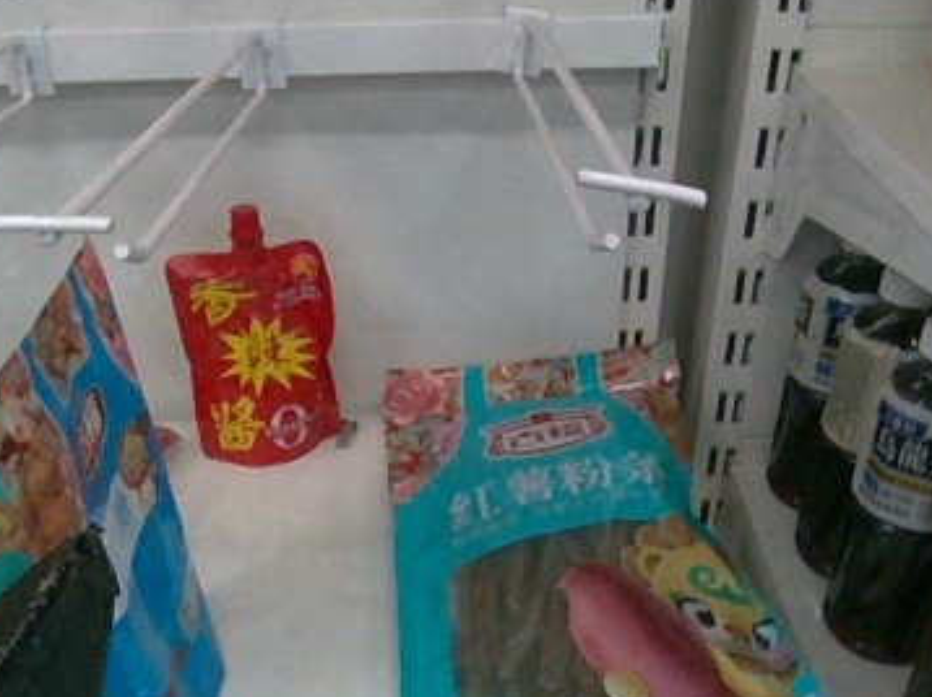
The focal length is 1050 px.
fingertips—the teal snack bag @ (615, 682) distance? Round it. Spell it out. Answer: forty centimetres
